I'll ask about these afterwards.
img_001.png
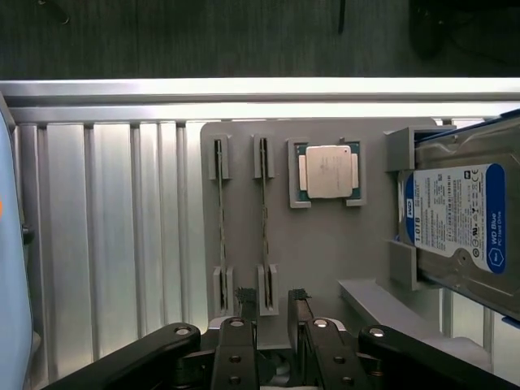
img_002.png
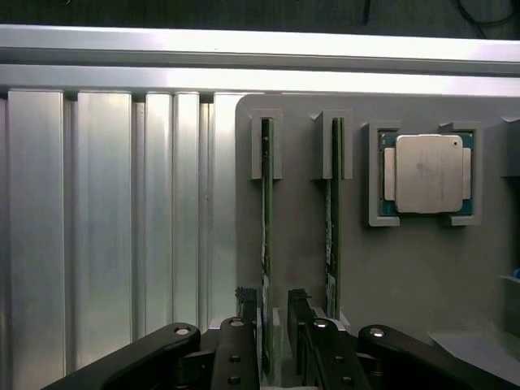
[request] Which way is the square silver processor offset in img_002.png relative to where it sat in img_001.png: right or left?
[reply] right
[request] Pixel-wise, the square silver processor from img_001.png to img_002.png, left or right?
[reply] right
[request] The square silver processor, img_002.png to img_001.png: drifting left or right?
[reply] left
